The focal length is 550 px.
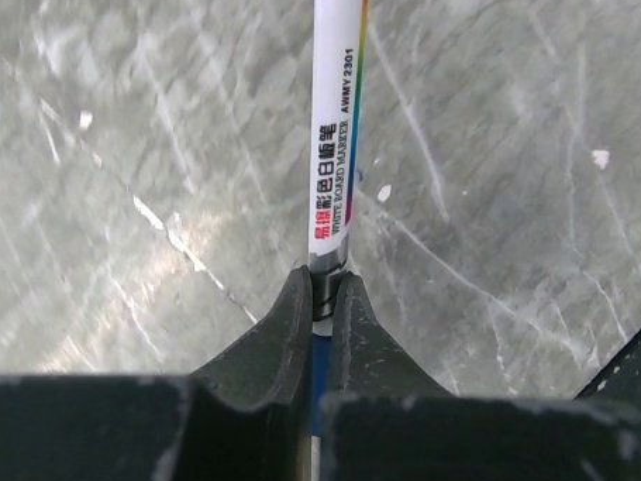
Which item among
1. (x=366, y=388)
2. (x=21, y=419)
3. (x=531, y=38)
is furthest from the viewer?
(x=531, y=38)

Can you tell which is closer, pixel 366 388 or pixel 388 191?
pixel 366 388

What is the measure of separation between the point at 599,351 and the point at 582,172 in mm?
86

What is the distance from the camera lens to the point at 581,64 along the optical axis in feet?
0.84

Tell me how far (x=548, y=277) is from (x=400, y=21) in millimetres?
140

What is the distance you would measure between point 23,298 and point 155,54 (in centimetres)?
12.7

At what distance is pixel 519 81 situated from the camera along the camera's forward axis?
25.6cm

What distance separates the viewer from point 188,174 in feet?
0.85

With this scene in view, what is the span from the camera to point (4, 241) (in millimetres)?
260

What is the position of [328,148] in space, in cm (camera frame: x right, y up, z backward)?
(0.2, 2.0, -12.1)

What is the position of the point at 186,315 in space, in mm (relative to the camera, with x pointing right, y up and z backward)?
(-61, -34, -259)

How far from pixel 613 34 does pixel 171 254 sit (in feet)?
0.78

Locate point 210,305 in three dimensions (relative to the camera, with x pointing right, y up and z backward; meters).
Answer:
(-0.050, -0.030, -0.259)

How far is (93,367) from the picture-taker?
0.26 m

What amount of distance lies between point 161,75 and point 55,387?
0.806 ft

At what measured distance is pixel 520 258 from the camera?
0.26 metres

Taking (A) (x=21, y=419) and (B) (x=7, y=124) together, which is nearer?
(A) (x=21, y=419)

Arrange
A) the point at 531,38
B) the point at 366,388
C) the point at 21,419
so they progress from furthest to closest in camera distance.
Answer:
the point at 531,38
the point at 366,388
the point at 21,419

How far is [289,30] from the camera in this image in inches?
10.12

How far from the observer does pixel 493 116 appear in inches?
10.08

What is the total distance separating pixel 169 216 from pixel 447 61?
5.87 inches

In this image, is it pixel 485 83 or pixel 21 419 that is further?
pixel 485 83

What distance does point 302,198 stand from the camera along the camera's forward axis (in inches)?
10.15
